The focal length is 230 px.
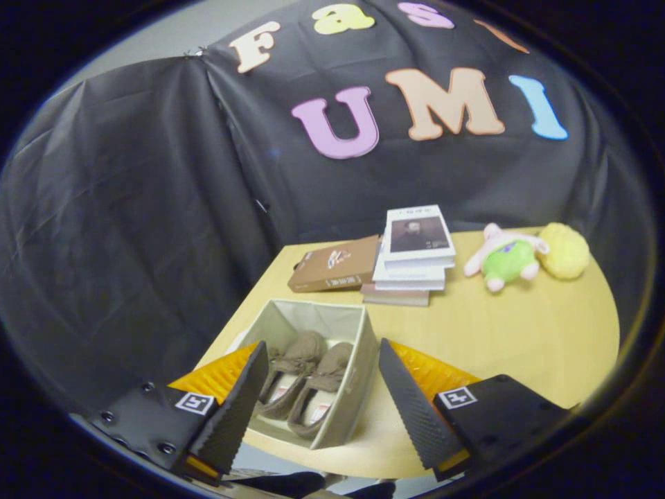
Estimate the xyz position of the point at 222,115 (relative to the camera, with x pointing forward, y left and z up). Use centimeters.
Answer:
(81.1, 51.5, 74.6)

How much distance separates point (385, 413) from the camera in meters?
0.283

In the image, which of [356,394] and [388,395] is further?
[388,395]

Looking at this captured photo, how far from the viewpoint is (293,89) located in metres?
0.699

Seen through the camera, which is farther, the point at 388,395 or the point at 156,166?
the point at 156,166

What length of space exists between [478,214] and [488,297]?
0.455m

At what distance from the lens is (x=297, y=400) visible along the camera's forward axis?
308mm

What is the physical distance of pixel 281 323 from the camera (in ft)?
1.416

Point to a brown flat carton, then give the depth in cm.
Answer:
(334,267), 62.7 cm

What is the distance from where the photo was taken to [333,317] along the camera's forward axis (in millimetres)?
382

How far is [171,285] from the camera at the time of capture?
0.632m

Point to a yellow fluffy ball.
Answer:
(564,251)

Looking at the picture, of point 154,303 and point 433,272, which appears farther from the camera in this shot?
point 154,303

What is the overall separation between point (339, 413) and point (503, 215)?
884 millimetres

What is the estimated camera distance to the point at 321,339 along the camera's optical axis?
43.0cm

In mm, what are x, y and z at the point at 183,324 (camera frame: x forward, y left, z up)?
(642, 527, -299)

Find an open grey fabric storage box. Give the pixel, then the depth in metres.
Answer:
(355, 360), 0.264 metres

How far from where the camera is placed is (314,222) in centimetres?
105.0

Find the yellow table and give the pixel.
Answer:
(521,333)

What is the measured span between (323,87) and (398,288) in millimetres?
861

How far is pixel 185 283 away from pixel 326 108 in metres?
0.918
